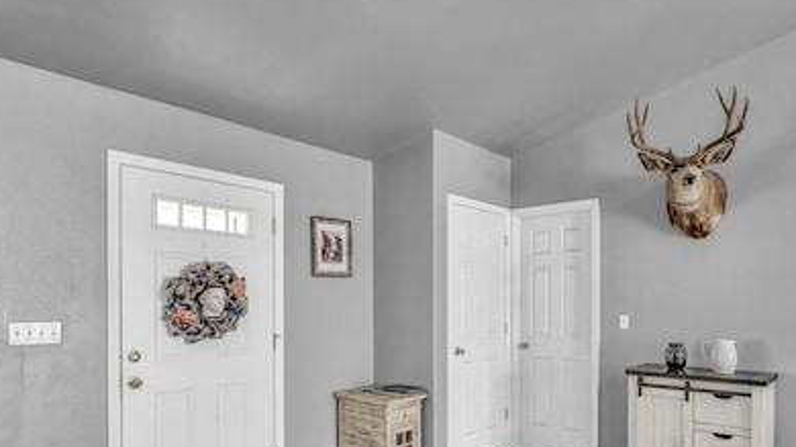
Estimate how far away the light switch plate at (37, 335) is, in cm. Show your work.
Edge pixels: (7, 334), (62, 334)
True size: about 26.8 cm
Size in the image = 62 - 7 = 55 px
Focal length: about 560 px
Distance from the camera = focal length * true size / size in the image = 560 * 26.8 / 55 = 272.9 cm
